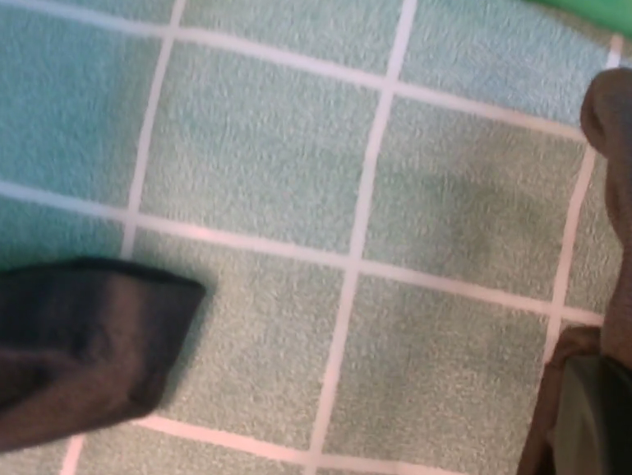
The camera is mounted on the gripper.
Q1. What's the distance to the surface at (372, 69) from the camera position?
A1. It's roughly 6.2 inches from the lens.

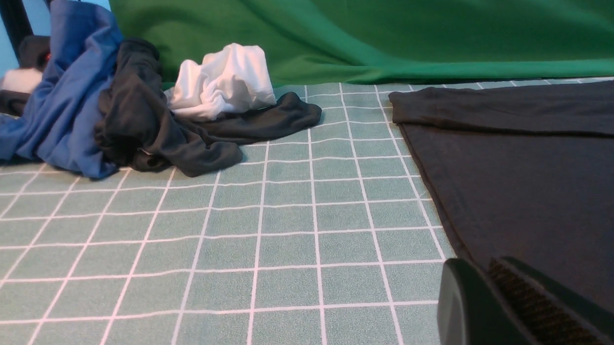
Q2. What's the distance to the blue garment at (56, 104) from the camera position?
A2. It's roughly 18.5 inches from the lens.

